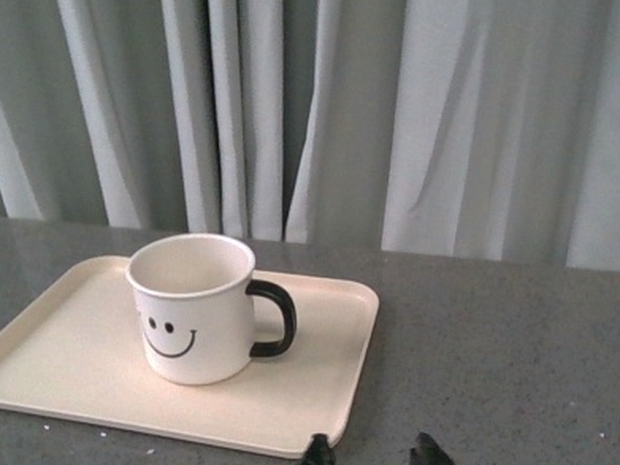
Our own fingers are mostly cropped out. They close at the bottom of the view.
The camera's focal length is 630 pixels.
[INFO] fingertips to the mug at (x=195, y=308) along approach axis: 304 millimetres
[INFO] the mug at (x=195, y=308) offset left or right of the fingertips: 96 millimetres left
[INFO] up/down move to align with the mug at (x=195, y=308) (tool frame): 149 millimetres down
